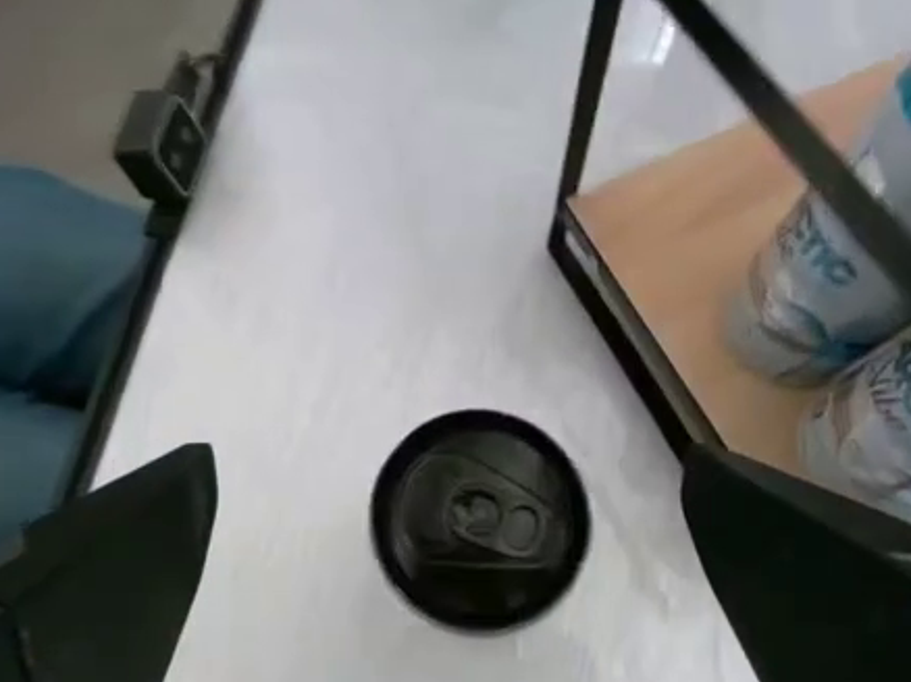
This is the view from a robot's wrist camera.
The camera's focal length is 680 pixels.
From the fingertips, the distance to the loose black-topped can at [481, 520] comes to six centimetres.
